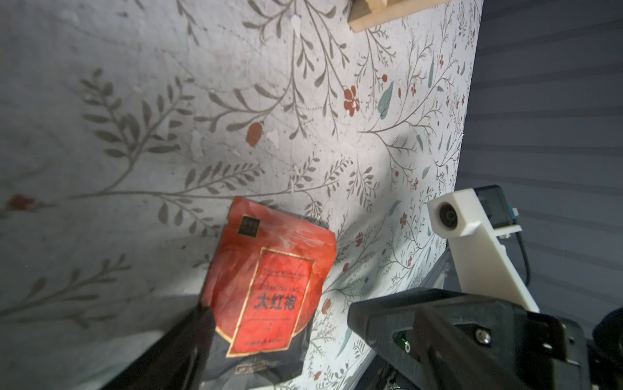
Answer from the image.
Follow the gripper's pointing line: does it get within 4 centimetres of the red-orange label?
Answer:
yes
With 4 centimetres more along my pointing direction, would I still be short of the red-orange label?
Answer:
no
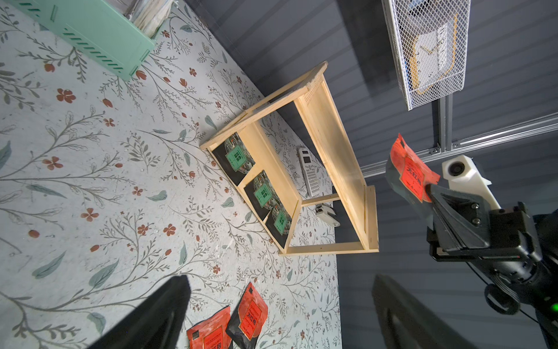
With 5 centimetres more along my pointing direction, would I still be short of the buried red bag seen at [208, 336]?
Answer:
yes
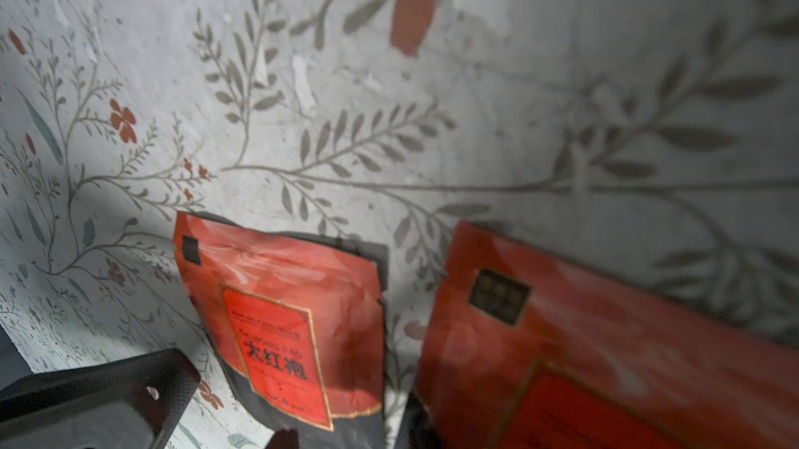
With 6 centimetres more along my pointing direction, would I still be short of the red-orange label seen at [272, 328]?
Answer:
no
